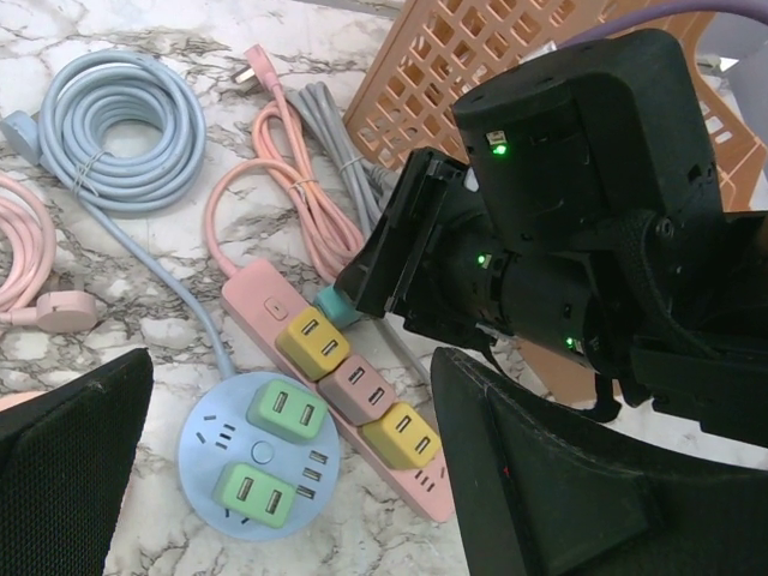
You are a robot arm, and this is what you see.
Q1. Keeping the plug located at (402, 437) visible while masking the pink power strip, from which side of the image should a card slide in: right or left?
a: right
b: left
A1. b

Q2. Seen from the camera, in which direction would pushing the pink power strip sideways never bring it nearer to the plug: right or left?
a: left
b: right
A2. a

